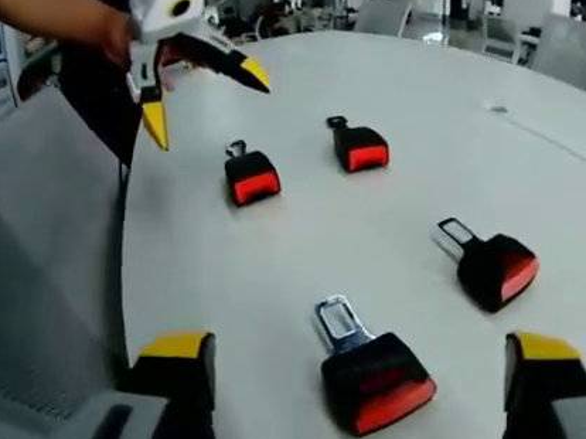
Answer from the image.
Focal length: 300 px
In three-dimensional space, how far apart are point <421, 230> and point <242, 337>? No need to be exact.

About 16 cm.

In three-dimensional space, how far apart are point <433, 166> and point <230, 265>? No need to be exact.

About 24 cm.

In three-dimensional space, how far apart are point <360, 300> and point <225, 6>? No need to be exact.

About 722 cm.

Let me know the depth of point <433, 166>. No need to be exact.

About 30 cm.

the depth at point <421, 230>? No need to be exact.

About 23 cm.

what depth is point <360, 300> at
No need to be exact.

About 19 cm.

